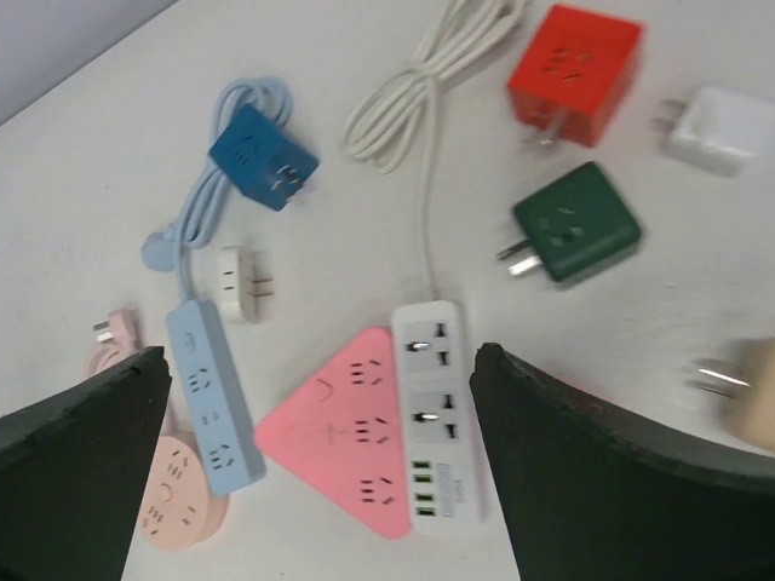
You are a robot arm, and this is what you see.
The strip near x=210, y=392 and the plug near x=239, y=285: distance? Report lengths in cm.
The Euclidean distance from the strip near x=210, y=392 to the plug near x=239, y=285 measures 9.7cm.
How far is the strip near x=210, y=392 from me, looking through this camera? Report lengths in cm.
Along the camera's viewing axis, the strip near x=210, y=392 is 45.5cm out.
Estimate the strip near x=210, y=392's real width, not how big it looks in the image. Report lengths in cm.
A gripper closing on the strip near x=210, y=392 needs an opening of about 4.9cm.
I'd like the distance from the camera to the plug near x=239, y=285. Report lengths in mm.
The camera sees the plug near x=239, y=285 at a depth of 457mm.
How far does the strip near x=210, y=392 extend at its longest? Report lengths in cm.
Taking its longest dimension, the strip near x=210, y=392 measures about 17.4cm.
